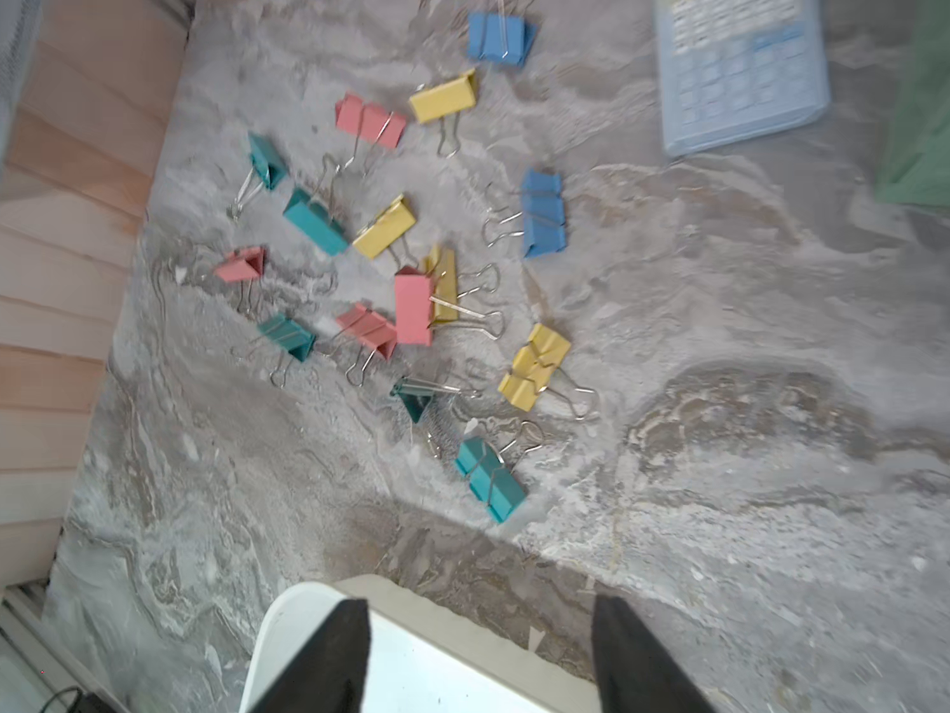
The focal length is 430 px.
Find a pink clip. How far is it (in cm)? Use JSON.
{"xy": [413, 284], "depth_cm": 30.0}
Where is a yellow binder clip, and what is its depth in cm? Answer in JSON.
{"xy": [396, 218], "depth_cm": 34.2}
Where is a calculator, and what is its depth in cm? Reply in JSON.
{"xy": [739, 51], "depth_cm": 24.5}
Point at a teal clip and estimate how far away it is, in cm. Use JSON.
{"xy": [307, 213], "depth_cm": 34.9}
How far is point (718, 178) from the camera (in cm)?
25.7
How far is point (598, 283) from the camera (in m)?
0.280
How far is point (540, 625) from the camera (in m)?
0.267
